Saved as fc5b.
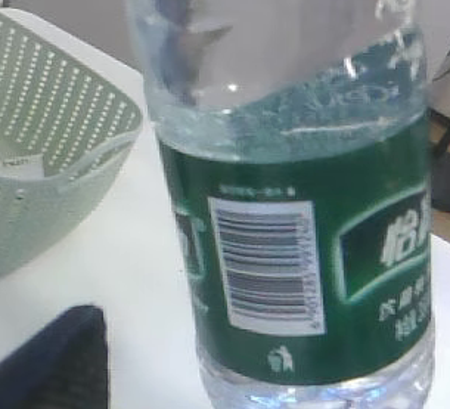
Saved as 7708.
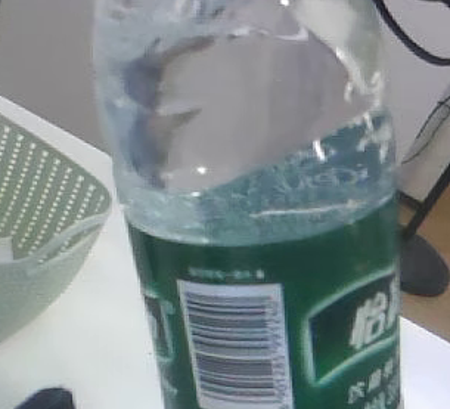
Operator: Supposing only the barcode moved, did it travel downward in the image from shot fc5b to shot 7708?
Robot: yes
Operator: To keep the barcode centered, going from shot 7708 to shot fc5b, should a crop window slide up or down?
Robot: up
